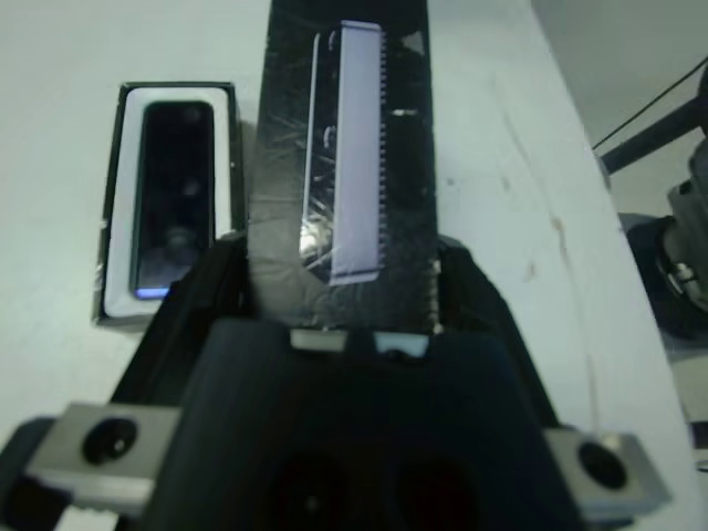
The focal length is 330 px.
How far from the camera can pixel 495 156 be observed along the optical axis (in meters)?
0.20

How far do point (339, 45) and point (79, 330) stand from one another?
149mm

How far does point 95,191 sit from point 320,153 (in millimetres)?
122

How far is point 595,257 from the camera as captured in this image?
0.631 ft

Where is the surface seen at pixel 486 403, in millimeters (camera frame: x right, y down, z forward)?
(23, 21, 50)

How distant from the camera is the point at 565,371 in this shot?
0.17 metres

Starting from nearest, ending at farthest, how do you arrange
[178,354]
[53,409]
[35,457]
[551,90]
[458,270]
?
1. [35,457]
2. [178,354]
3. [458,270]
4. [53,409]
5. [551,90]

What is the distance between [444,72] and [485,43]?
0.168 ft

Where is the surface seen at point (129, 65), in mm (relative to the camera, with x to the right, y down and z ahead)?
(-115, -112, 178)

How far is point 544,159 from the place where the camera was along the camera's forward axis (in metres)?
0.21

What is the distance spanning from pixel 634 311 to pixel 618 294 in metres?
0.01

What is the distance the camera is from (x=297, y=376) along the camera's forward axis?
51mm

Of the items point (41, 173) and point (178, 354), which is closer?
point (178, 354)

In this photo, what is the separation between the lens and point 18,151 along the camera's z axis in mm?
153

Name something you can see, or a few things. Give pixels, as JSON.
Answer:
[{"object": "box", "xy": [228, 165]}]

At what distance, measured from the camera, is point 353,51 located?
0.352 ft

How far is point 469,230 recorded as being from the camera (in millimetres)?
183

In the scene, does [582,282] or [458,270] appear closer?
[458,270]
